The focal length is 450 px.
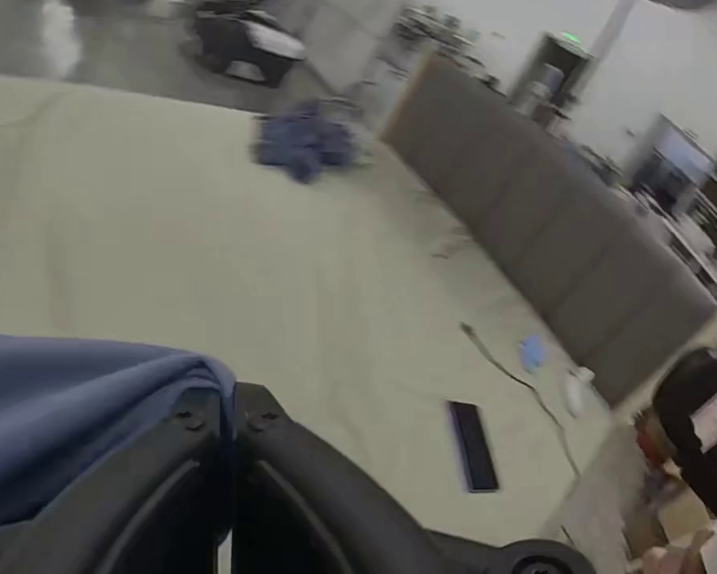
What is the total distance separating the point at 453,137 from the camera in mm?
1285

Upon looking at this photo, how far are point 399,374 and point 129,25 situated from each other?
9.484 feet

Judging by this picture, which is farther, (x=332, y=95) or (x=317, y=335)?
(x=332, y=95)

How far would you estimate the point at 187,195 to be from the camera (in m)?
0.741

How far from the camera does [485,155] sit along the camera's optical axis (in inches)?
48.20

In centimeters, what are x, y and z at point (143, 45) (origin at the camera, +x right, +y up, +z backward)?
(-125.9, 145.6, -222.4)

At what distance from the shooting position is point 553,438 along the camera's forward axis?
84.6 centimetres

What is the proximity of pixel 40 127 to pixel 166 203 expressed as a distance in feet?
0.942

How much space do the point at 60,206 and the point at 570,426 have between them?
1.046m

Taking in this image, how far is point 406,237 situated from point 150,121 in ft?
2.120

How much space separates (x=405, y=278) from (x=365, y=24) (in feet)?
8.576

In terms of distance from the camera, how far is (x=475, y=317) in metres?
0.993

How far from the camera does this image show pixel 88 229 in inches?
21.93

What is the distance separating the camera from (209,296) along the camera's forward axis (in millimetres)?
617

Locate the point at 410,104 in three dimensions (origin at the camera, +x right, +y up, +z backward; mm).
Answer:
(187, 568, -1376)

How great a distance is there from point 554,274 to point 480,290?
0.702ft

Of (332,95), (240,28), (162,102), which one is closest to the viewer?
(162,102)

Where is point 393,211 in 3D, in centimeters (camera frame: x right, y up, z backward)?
(9.0, 18.6, -114.0)

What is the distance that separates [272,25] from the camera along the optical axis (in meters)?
2.591

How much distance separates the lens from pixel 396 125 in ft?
4.692

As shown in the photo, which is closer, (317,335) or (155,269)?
(155,269)

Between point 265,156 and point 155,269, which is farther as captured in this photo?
point 265,156

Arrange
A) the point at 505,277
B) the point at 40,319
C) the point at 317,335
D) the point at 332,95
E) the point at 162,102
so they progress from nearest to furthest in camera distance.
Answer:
the point at 40,319
the point at 317,335
the point at 162,102
the point at 505,277
the point at 332,95
